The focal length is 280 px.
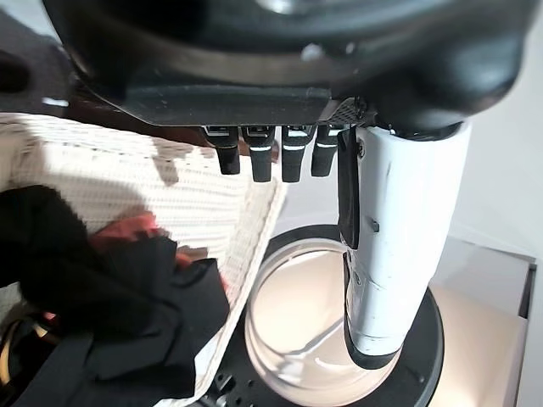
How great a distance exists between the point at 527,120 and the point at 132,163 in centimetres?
131.6

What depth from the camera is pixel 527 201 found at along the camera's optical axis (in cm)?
107.7

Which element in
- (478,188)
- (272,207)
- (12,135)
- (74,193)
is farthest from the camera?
(478,188)

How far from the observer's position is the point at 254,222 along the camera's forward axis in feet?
1.369

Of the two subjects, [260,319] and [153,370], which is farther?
[260,319]

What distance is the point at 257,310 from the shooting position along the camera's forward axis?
0.522 meters

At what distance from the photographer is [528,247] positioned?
1111mm

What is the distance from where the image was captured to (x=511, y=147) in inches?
41.64

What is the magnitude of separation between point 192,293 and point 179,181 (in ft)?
0.455

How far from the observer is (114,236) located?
302 millimetres

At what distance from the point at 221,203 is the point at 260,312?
251mm

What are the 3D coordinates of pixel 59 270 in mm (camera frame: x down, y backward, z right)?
(63, -240, -190)

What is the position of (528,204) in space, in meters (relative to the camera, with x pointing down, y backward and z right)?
(0.021, -1.078, 0.994)

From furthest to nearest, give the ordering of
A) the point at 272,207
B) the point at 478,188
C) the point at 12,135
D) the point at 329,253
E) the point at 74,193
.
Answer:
1. the point at 478,188
2. the point at 329,253
3. the point at 272,207
4. the point at 74,193
5. the point at 12,135

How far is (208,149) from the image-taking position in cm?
29.9

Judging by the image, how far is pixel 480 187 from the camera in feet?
3.824

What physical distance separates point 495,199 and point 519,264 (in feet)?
0.902

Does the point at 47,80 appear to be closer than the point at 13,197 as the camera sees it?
No

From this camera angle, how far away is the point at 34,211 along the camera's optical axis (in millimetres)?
237

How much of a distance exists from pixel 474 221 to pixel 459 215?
6.3 centimetres

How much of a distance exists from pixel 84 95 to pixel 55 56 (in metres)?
0.341

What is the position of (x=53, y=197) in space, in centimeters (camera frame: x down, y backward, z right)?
(-0.1, -25.4, -20.7)
